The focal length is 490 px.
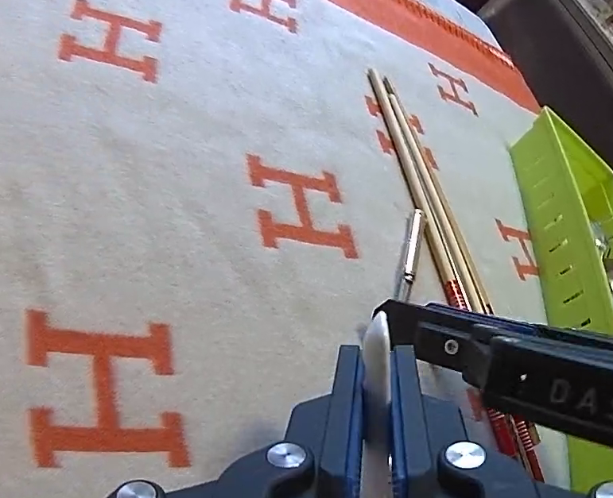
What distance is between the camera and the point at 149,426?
5.10 inches

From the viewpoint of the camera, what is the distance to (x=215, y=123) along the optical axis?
0.20 meters

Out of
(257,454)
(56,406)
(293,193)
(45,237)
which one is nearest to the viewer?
(257,454)

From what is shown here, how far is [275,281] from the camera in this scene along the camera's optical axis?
0.18 m

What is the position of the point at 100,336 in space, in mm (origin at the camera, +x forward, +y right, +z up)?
(135, -62, -26)

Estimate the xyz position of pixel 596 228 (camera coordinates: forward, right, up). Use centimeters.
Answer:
(34.6, 23.4, 1.5)

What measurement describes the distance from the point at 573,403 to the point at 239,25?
0.24m

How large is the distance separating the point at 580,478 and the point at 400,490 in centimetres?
19.8

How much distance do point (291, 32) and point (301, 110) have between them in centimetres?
6.7

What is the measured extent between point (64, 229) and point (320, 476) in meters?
0.11

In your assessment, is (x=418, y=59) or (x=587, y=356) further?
(x=418, y=59)

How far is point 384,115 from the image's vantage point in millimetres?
279

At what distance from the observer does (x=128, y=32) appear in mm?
198

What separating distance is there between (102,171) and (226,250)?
0.175 feet

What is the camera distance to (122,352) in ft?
0.45

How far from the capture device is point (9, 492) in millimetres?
98

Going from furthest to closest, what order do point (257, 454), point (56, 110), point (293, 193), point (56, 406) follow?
1. point (293, 193)
2. point (56, 110)
3. point (56, 406)
4. point (257, 454)

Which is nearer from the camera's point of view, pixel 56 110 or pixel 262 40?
pixel 56 110

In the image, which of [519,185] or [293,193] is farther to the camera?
[519,185]

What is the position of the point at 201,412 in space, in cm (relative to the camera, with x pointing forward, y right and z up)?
(14.0, -3.3, -4.9)

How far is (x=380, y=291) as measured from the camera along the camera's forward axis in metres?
0.21

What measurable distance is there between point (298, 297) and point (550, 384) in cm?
10.3

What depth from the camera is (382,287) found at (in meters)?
0.21
